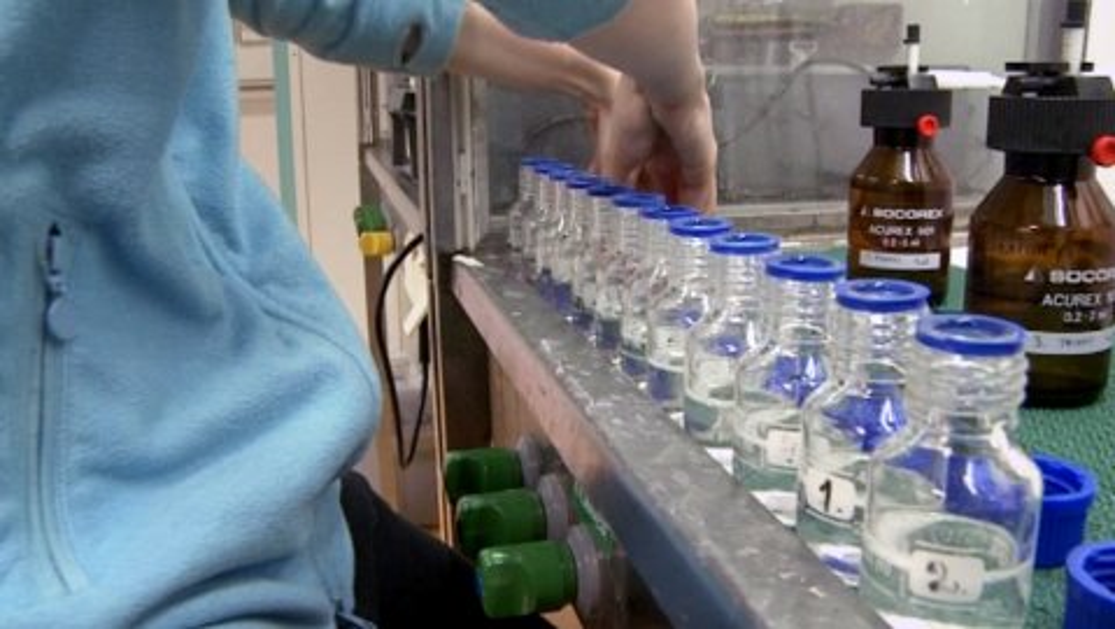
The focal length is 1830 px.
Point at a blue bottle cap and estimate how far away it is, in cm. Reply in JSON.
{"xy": [1062, 509], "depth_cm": 65.9}
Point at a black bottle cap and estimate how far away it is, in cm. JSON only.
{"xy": [904, 99], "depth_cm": 91.0}
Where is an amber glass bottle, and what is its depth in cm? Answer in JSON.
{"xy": [902, 187], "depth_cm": 92.0}
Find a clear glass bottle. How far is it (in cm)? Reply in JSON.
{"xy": [855, 413], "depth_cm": 67.4}
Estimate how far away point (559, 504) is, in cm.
99.2
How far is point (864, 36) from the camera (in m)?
1.235
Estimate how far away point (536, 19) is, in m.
0.794
